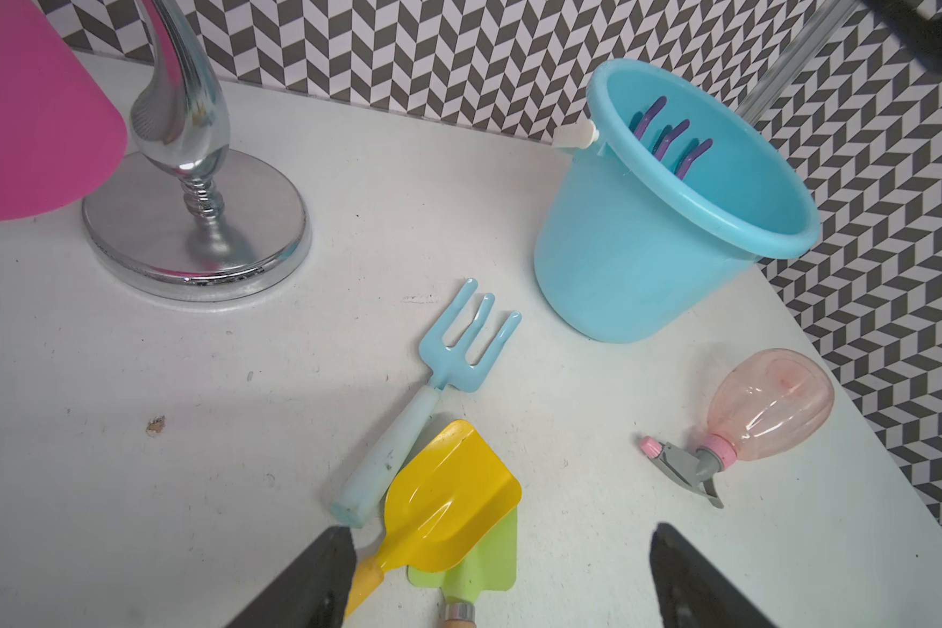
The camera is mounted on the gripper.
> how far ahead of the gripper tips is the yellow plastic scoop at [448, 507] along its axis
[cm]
11.2
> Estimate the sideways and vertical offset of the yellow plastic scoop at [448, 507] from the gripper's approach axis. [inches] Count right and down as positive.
[-0.8, 5.4]
